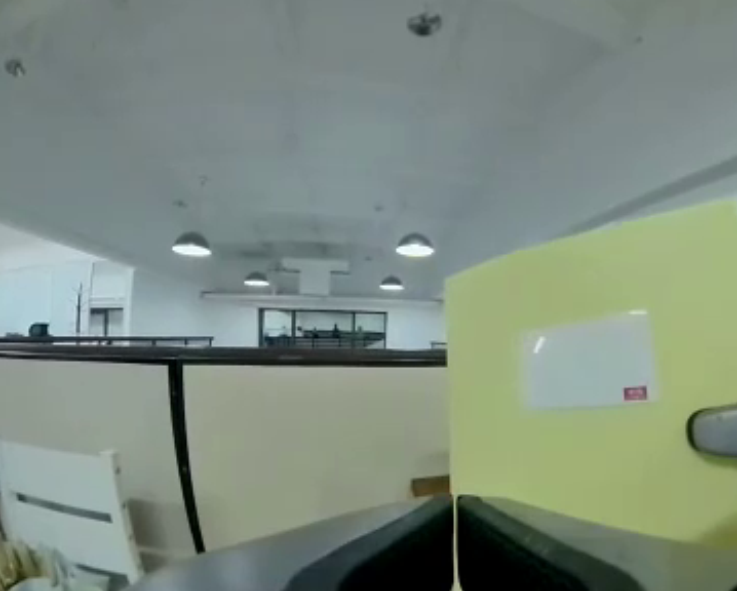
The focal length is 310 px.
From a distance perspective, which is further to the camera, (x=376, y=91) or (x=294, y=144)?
(x=294, y=144)

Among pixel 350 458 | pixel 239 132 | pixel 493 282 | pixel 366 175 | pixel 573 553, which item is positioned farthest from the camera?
pixel 366 175

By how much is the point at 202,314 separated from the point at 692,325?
7.63 m

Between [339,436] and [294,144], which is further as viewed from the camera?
[294,144]

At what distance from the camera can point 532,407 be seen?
0.581 ft

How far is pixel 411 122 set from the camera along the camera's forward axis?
338.3cm

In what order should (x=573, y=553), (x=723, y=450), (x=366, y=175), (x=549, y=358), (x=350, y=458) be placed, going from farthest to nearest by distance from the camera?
1. (x=366, y=175)
2. (x=350, y=458)
3. (x=549, y=358)
4. (x=723, y=450)
5. (x=573, y=553)

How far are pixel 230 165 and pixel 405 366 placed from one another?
14.306 feet

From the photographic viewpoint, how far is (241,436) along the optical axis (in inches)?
23.62

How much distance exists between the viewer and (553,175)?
2891mm

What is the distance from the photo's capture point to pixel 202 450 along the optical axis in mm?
592

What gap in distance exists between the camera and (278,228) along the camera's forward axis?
227.91 inches

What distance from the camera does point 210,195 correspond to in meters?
4.64

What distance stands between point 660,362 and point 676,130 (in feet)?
8.68

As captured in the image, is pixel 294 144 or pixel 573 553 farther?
pixel 294 144

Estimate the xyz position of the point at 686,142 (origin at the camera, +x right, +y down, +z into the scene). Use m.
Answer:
(2.041, -1.187, 1.341)

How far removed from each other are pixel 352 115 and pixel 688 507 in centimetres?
391.9

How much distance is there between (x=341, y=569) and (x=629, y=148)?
3030mm

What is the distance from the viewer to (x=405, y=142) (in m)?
3.72

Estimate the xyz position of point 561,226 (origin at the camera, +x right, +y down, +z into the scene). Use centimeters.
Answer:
(192.2, -77.7, 276.9)

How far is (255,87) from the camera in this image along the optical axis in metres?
2.96

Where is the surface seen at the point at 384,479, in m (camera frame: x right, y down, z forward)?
(0.020, 0.393, 0.596)

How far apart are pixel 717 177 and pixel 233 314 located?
309.00 inches
